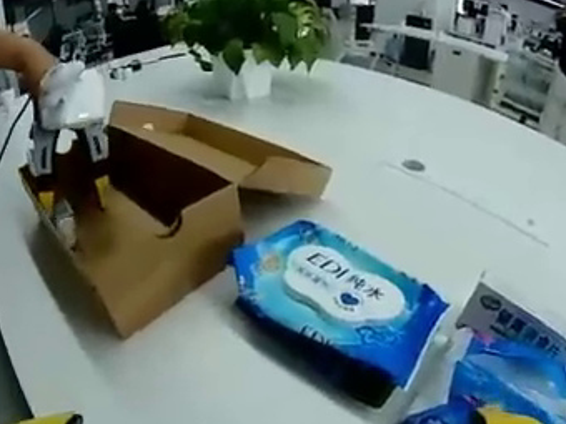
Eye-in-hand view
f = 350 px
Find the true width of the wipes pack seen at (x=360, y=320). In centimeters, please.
10.8 cm.

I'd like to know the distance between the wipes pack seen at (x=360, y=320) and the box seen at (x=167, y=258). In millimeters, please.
164 mm.

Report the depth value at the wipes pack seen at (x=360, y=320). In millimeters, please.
253 mm.

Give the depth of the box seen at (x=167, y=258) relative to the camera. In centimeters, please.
28.6 cm.

